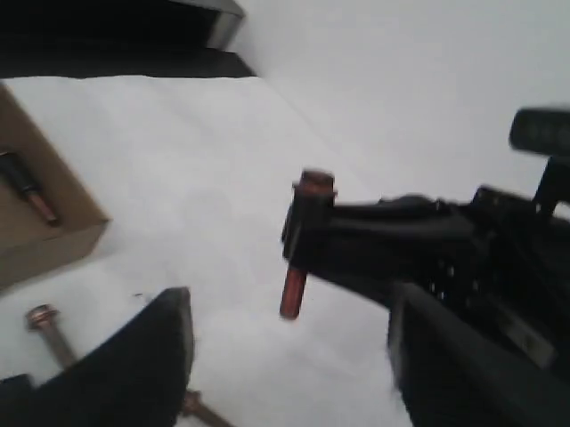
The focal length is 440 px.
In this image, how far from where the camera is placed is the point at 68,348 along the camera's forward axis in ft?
0.961

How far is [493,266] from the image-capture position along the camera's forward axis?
0.641 feet

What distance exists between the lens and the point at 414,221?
0.209 m

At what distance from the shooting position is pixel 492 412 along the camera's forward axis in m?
0.065

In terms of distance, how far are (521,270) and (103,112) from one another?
0.423 metres

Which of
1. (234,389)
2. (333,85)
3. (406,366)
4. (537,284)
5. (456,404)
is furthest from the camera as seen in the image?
(333,85)

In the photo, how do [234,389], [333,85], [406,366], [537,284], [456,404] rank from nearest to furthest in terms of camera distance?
[456,404] < [406,366] < [537,284] < [234,389] < [333,85]

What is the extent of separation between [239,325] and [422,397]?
0.312 metres

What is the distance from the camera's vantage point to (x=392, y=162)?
64.4cm

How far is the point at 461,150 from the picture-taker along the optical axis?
0.586 metres

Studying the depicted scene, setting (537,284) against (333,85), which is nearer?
(537,284)

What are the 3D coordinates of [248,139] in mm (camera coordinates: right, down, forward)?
(-50, -76, 599)

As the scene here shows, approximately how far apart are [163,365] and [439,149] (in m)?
0.567

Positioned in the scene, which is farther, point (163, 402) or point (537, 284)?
point (537, 284)

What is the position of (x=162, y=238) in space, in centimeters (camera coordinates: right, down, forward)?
(-11.3, 4.1, 40.5)

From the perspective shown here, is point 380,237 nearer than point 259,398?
Yes

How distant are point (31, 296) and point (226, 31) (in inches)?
20.92

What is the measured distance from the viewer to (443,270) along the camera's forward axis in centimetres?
20.3

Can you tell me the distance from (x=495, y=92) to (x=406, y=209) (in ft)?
1.351

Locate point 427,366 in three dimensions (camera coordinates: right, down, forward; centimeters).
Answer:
(3.0, 3.6, 9.3)

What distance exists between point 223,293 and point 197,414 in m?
0.111

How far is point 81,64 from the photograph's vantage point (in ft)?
1.628

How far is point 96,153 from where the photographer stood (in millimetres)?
425
